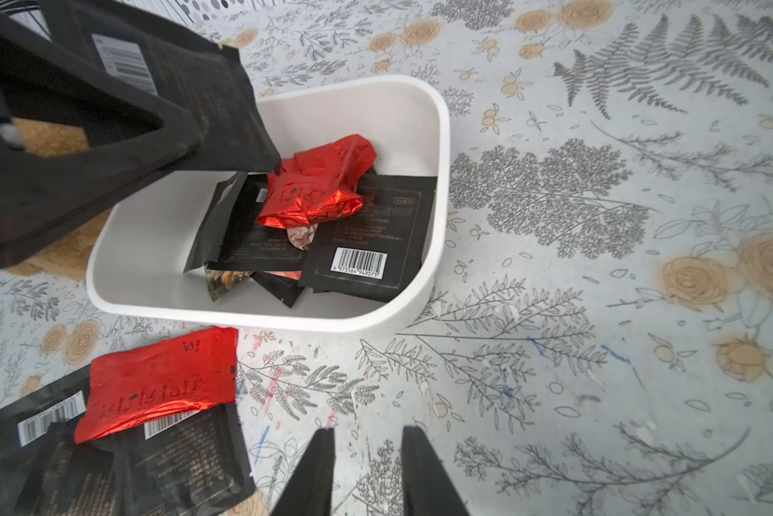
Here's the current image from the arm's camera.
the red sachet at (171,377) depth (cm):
20.3
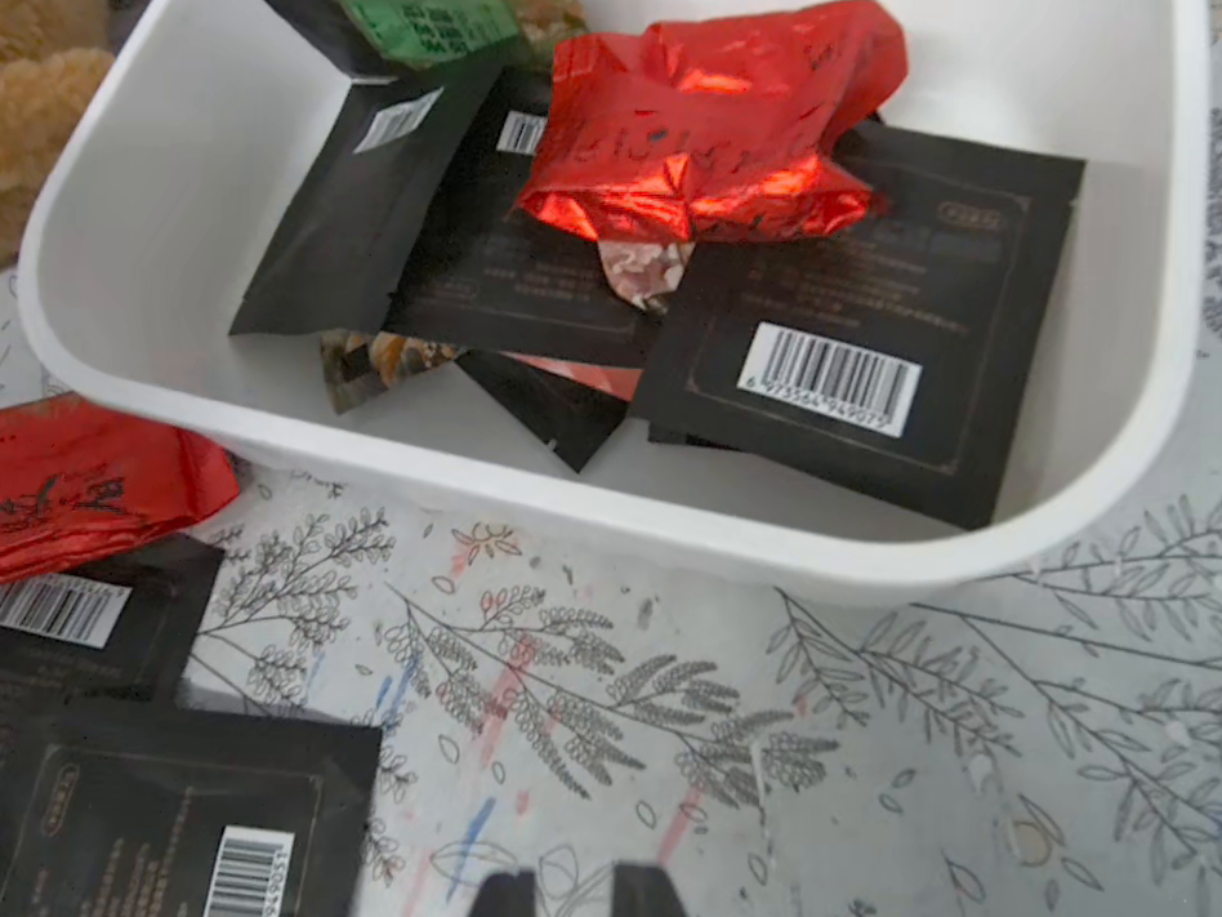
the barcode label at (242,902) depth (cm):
18.6
